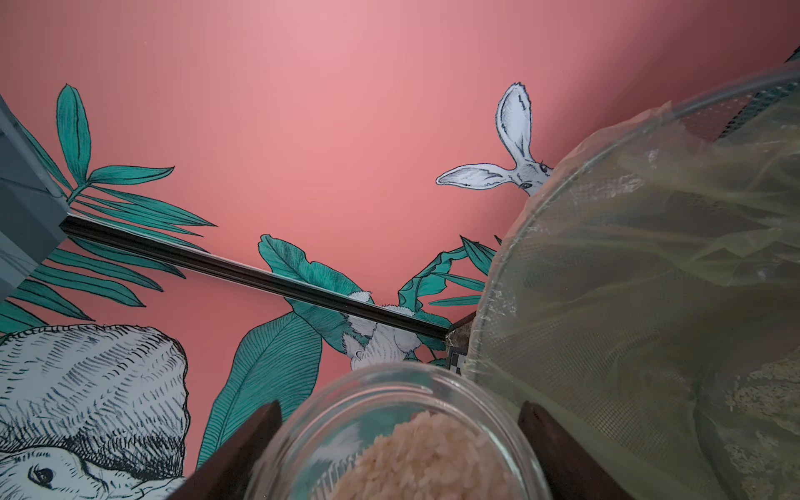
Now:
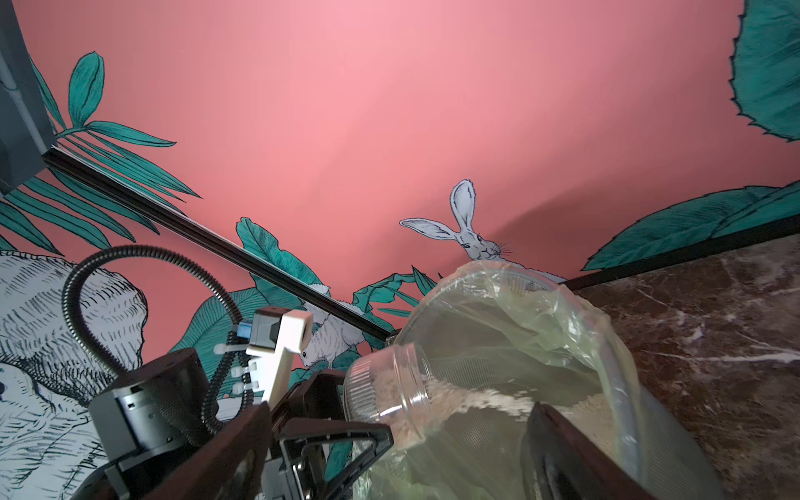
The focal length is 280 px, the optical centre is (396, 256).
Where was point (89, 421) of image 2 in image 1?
[145, 494]
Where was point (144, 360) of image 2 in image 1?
[192, 414]
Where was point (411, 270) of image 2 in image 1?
[461, 242]
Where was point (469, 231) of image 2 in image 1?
[528, 161]
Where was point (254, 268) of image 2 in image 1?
[288, 291]
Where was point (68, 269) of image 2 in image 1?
[100, 333]
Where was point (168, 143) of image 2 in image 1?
[166, 170]
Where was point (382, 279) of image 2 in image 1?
[427, 264]
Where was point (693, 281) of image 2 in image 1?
out of view
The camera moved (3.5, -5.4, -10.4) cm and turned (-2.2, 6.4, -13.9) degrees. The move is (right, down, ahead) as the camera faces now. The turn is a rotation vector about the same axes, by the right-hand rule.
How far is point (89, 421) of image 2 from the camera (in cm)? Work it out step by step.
Same point in image 1: (145, 494)
Lens distortion: small, but non-square pixels can throw off triangulation
Depth ≈ 54.1 cm
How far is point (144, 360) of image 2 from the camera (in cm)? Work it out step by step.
Same point in image 1: (192, 414)
Lens distortion: small, but non-square pixels can throw off triangulation
Depth ≈ 61.4 cm
